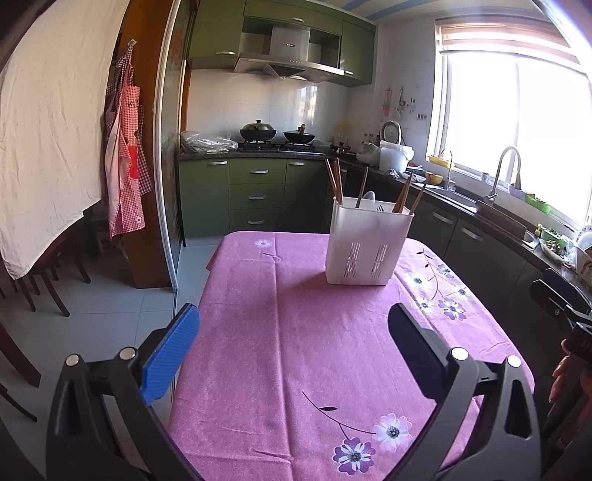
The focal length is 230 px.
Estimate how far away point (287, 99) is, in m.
1.982
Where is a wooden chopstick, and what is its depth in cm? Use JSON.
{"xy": [410, 212], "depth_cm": 37.4}
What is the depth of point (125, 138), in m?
0.792
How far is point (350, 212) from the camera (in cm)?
35.2
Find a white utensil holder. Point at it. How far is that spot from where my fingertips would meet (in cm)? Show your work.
Where the fingertips would meet: at (292, 302), depth ≈ 13.1 cm
White utensil holder: at (366, 238), depth ≈ 37.5 cm
Ahead = object depth − fingertip depth = 37.5 − 13.1 = 24.4 cm
Right of the fingertips ≈ 12.6 cm
Down from the fingertips ≈ -4.3 cm
Total distance = √(ahead² + right² + down²) = √(24.4² + 12.6² + (-4.3)²) = 27.8 cm
